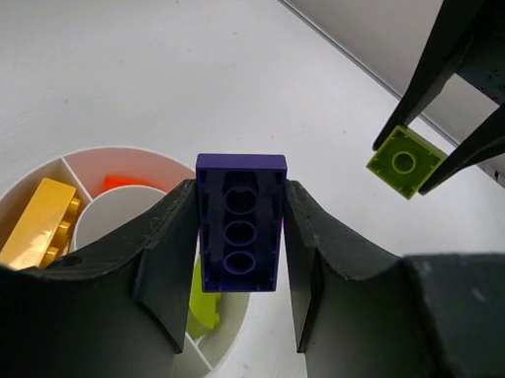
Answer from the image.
Swinging the camera left or right would put the lime-green brick at <406, 160> farther from the centre of view. Which is it? -> left
Which object has less sideways clearance from the picture's right border, the lime-green brick at <406, 160> or the purple brick at <239, 186>? -> the lime-green brick
Of the lime-green brick at <406, 160> and the purple brick at <239, 186>, is the lime-green brick at <406, 160> the one that isn't nearer the camera? -> yes
